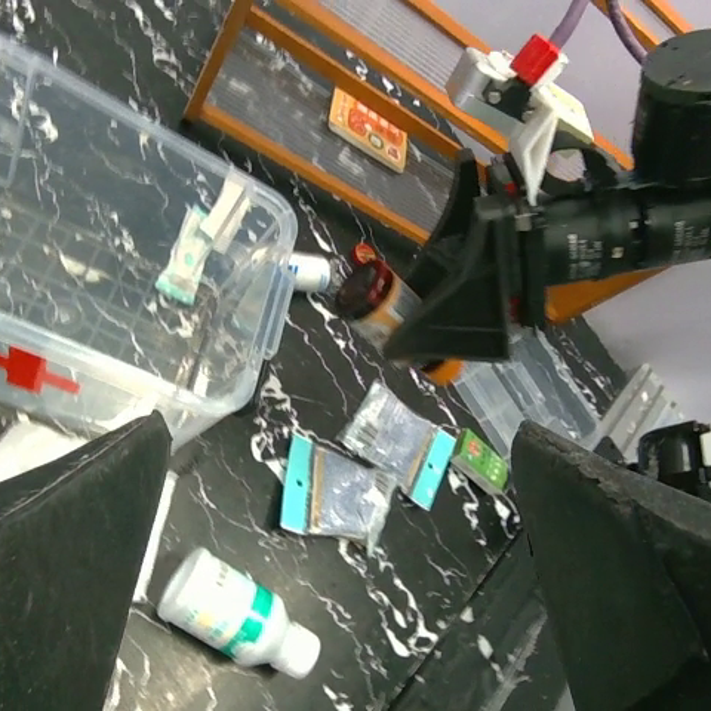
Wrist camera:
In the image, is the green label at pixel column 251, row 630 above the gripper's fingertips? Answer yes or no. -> No.
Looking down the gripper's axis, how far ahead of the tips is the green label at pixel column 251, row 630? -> Looks like 1.6 centimeters.
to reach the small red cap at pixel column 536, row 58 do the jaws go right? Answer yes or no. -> yes
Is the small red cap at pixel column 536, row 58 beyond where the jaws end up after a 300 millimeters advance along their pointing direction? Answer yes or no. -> no
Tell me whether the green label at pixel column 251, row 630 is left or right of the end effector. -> For the green label at pixel column 251, row 630, it's left.
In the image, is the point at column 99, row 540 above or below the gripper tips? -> In the image, the point at column 99, row 540 is below the gripper tips.
